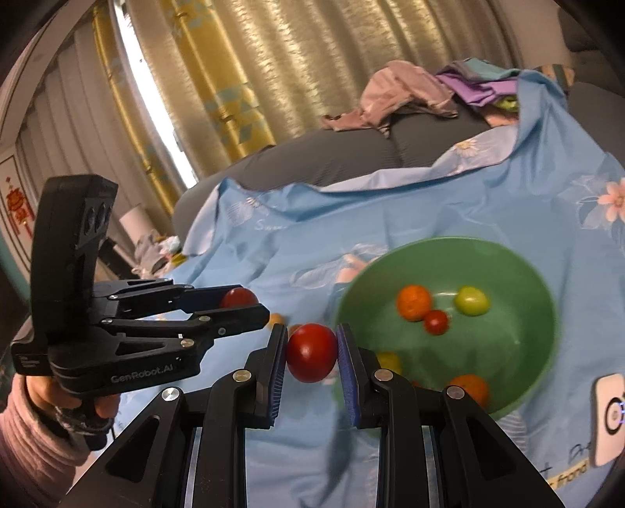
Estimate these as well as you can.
Looking at the spot at pixel (154,297) and the spot at pixel (246,245), the one further back is the spot at pixel (246,245).
The depth of the spot at pixel (357,172) is 22.0 inches.
The range from the camera to the spot at pixel (362,458) is 6.2 inches.
From where the picture was taken, the spot at pixel (346,84) is about 30.2 inches away.
Seen from the camera, of the spot at pixel (144,275) and the spot at pixel (287,348) the further one is the spot at pixel (144,275).
